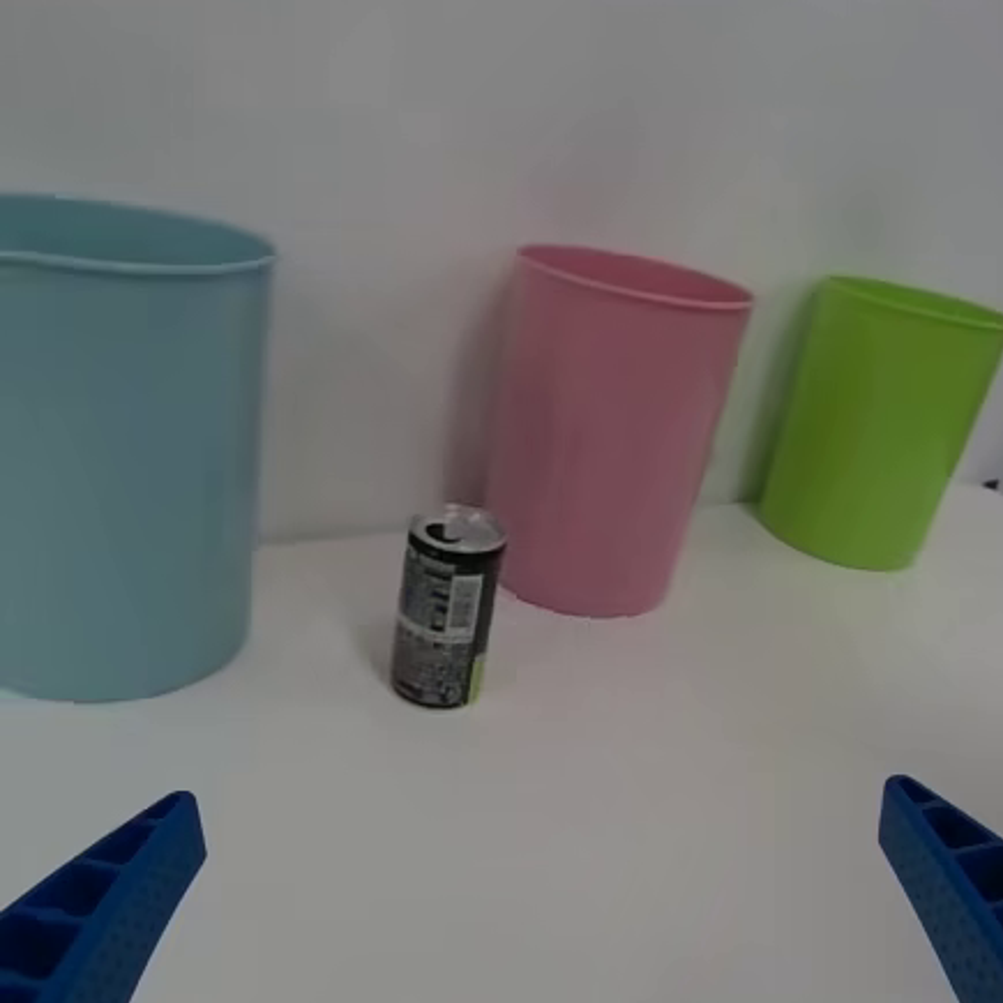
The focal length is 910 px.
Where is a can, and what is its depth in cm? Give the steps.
Pixel: (446, 609)
Edges: (431, 709), (460, 509)
Apparent size = √((460 − 431)² + (709 − 509)²) = 202 px
Real size ≈ 11.1 cm
Distance from the camera = focal length × real size / apparent size = 910 × 11.1 / 202 = 50.0 cm
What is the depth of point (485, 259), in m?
0.618
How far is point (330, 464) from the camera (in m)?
0.639
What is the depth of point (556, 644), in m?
0.586
